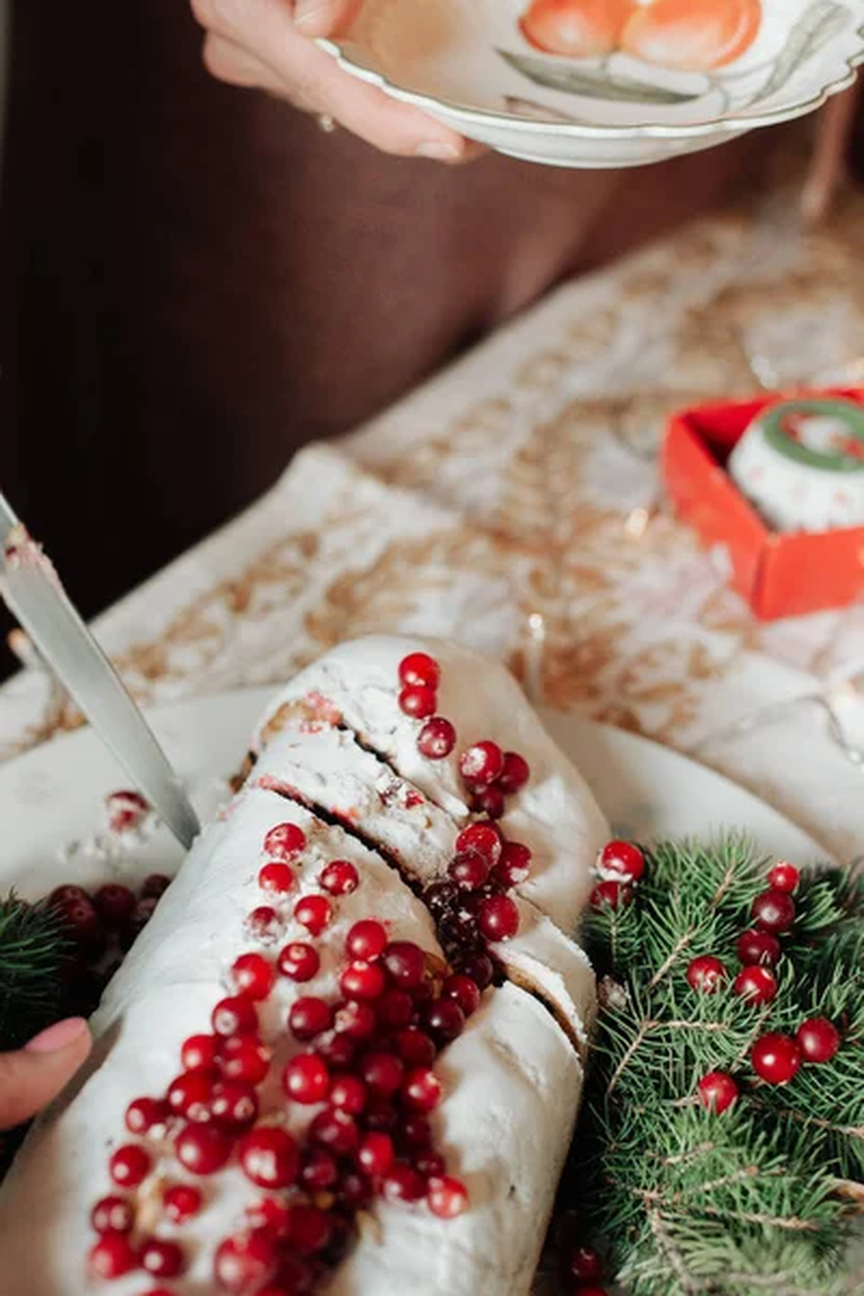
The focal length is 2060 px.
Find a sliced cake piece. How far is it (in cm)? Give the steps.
Position in the image: (474, 718)
Edge pixels: (322, 657), (595, 852)
Size in the image = √((595 - 322)² + (852 - 657)²) = 335 px
Physical size ≈ 9.0 cm
Depth = focal length · physical size / size in the image = 2060 · 9.0 / 335 = 55.3 cm
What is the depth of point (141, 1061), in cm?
46.8
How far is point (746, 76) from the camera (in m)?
0.580
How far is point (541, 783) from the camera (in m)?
0.561
